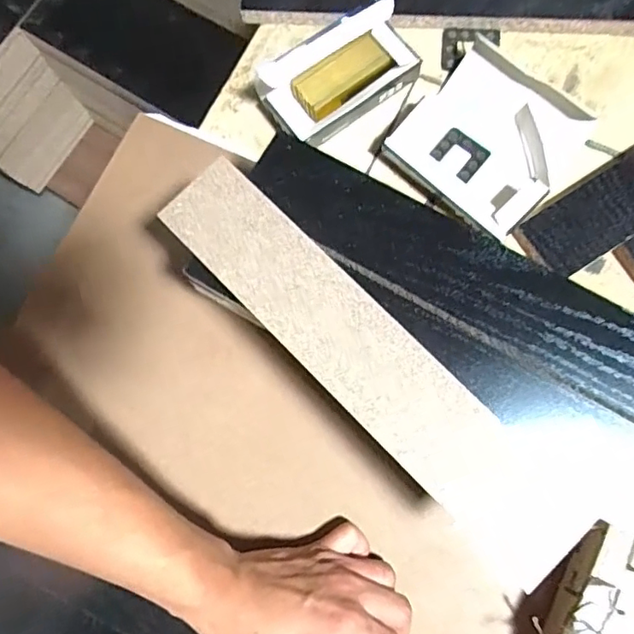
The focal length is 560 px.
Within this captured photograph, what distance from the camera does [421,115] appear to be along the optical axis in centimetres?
46.5

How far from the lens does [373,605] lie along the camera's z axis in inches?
14.09

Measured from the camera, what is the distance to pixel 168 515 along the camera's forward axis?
0.33 metres

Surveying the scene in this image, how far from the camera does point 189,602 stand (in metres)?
0.32

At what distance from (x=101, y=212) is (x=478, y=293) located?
12.72 inches

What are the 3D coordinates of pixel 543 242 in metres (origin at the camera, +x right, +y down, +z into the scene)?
(0.176, -0.058, 0.435)

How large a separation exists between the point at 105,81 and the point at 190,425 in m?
0.79

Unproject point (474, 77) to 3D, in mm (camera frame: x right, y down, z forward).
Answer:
(128, -195, 454)

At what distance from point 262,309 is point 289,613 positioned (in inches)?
7.20

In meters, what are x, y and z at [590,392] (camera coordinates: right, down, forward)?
(0.157, 0.043, 0.321)

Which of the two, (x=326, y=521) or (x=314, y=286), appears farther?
(x=326, y=521)

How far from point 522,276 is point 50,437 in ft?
0.91

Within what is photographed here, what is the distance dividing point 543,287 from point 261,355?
0.21 m

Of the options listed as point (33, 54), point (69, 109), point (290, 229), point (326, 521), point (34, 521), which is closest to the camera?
point (34, 521)

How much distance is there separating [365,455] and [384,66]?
0.32 metres

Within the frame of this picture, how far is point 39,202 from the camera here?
4.848 feet

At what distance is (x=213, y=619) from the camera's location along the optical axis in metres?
0.32

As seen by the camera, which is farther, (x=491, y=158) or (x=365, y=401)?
(x=491, y=158)

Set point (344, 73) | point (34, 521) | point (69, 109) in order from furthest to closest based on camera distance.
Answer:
point (69, 109)
point (344, 73)
point (34, 521)

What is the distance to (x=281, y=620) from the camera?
1.090 feet

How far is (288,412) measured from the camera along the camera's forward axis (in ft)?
1.39

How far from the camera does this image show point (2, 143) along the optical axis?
1.08 m

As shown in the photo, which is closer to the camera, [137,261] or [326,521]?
[326,521]
